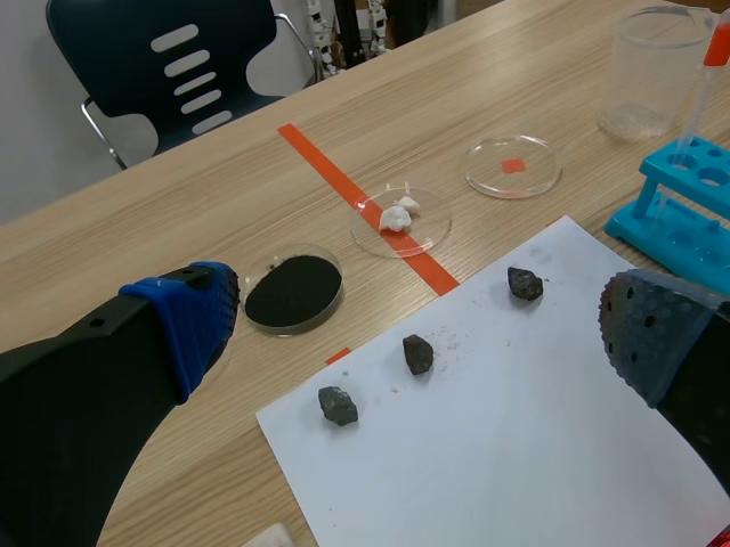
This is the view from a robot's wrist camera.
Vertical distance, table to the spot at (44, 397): 23 centimeters
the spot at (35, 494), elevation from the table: 23 centimeters
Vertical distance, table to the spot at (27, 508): 23 centimeters
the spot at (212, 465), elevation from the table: 0 centimeters
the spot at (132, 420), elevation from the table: 21 centimeters
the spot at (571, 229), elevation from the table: 0 centimeters
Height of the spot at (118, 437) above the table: 22 centimeters
